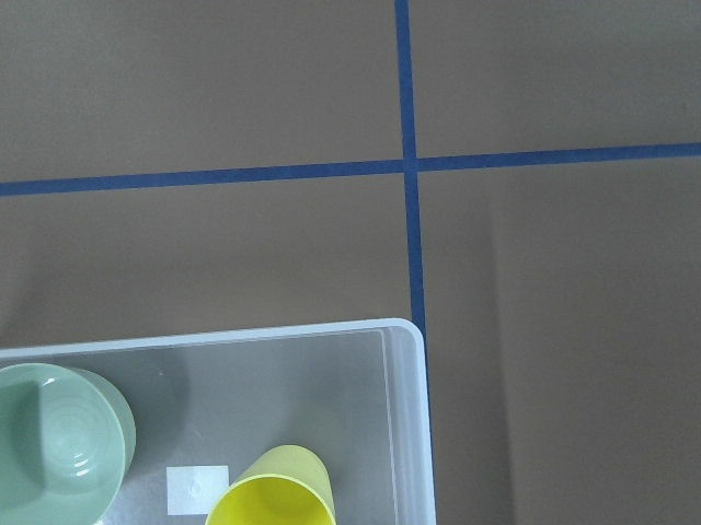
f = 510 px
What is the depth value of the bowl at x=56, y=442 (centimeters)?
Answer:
37.1
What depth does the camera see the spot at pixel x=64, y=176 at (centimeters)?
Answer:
37.5
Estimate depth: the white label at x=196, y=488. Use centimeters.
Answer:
36.9
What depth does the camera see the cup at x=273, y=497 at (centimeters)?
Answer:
35.4
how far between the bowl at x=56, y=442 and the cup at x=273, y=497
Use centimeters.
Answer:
16.5
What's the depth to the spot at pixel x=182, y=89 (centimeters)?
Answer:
37.6
